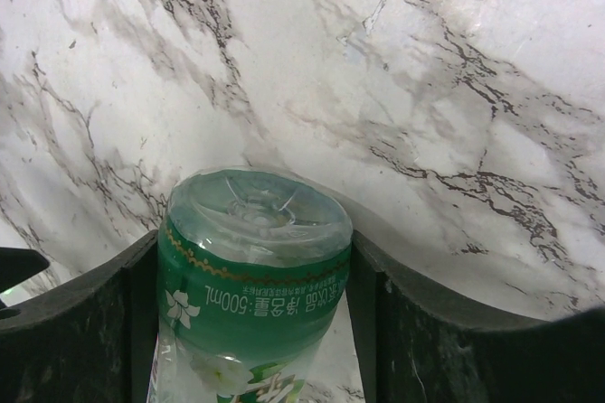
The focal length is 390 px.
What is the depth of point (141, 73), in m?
0.183
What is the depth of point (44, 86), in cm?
22.1
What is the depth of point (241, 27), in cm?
15.1
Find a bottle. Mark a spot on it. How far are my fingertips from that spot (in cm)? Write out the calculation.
Where the fingertips would meet: pixel (255, 237), depth: about 14.9 cm
Bottle: pixel (255, 233), depth: about 11.0 cm
Ahead = object depth - fingertip depth = 11.0 - 14.9 = -3.9 cm
Right of the fingertips: about 0.2 cm
Down from the fingertips: about -0.6 cm
Total distance = sqrt(ahead^2 + right^2 + down^2) = sqrt((-3.9)^2 + 0.2^2 + (-0.6)^2) = 4.0 cm
